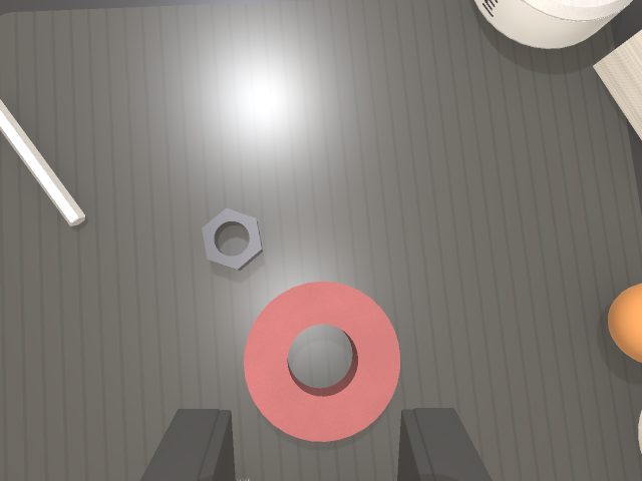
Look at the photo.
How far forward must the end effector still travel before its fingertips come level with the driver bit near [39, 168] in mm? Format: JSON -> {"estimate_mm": 146}
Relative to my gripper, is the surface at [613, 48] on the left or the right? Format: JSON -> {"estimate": "right"}
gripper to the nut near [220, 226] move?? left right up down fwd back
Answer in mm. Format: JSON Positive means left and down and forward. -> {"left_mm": 46, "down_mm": -11, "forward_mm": 136}
